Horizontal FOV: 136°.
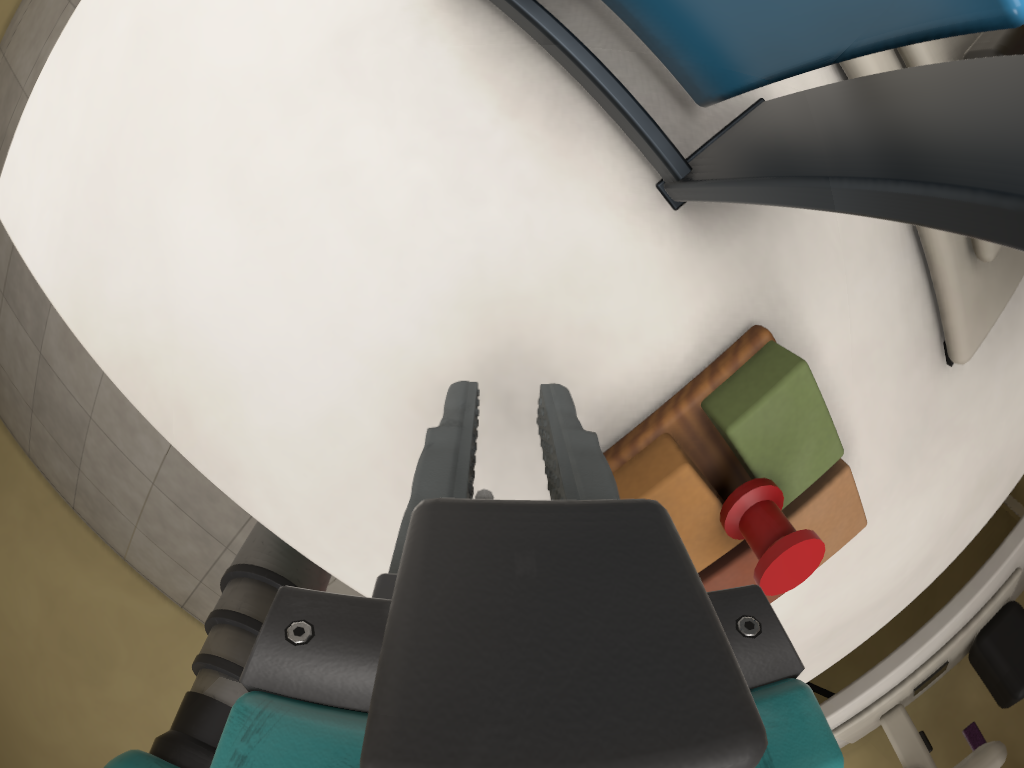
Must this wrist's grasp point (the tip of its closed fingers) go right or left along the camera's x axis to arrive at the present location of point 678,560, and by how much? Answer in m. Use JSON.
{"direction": "right", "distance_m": 0.019}

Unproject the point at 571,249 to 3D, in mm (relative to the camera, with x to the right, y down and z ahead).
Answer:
(33, -75, 232)

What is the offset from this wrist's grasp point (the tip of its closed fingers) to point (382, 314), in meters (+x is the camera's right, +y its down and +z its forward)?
(-0.074, -0.048, 0.074)

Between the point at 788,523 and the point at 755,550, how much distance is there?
0.025 metres

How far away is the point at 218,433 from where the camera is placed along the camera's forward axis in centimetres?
27.0

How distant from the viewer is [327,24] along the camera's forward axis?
0.560 feet

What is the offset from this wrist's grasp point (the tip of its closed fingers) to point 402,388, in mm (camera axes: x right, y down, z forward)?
(-66, -4, 93)

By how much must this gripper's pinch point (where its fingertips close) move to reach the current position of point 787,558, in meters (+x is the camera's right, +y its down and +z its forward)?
(0.145, 0.084, 0.013)

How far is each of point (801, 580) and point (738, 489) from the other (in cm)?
7.0

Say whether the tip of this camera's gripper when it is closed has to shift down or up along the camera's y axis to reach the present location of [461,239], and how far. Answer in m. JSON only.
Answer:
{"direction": "up", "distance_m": 0.086}

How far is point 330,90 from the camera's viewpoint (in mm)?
188

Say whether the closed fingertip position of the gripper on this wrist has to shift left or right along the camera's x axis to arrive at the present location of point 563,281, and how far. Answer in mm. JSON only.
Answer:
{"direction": "right", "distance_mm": 31}

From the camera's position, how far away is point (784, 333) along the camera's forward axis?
0.255 metres

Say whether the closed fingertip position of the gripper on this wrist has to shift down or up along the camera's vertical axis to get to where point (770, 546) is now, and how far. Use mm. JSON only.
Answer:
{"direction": "down", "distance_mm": 80}

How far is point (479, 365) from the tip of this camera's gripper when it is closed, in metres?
0.092

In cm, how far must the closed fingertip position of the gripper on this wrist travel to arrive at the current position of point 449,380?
9.9

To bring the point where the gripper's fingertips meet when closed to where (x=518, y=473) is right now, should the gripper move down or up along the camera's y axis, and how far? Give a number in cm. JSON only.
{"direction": "down", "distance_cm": 5.4}

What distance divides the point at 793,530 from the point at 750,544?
28mm

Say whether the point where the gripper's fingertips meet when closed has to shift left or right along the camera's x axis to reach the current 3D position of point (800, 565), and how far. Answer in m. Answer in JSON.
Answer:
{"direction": "right", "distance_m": 0.159}

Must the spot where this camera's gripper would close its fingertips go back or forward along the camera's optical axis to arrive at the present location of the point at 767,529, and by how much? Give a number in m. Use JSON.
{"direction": "forward", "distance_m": 0.035}
